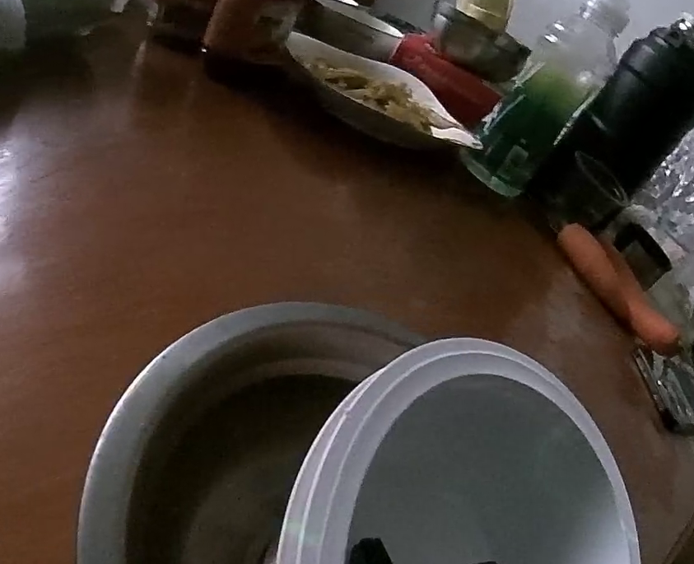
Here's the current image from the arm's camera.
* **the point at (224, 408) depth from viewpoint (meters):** 0.113
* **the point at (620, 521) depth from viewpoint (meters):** 0.115
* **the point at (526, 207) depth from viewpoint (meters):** 0.479
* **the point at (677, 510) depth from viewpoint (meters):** 0.279
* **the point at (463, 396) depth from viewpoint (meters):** 0.114
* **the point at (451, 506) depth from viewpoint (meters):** 0.128
